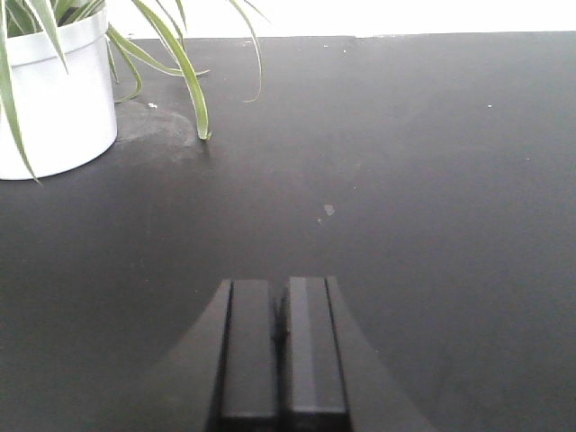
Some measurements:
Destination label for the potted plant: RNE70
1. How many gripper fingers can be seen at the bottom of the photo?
Two fingers
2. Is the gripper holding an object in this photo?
No, the gripper isn't holding anything.
3. Need to know if the spot at pixel (260,170) is further from the camera than the spot at pixel (14,256). (Y/N)
Y
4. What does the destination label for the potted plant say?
The destination label says RNE70.
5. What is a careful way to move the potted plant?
Grip it by the pot and keep it upright, taking care not to pull or crush the leaves.
